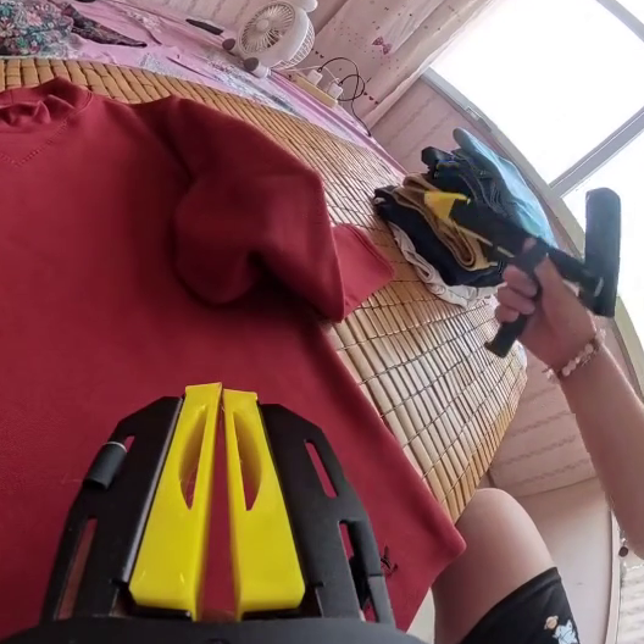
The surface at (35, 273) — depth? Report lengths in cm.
18.6cm.

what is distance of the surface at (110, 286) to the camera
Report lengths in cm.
22.4cm.

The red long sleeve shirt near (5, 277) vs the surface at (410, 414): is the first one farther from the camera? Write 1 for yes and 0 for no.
0

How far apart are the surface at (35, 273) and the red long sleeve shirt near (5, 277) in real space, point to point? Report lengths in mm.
23mm.

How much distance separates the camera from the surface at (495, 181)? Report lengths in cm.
60.6cm.

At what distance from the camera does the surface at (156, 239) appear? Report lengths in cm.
28.3cm.

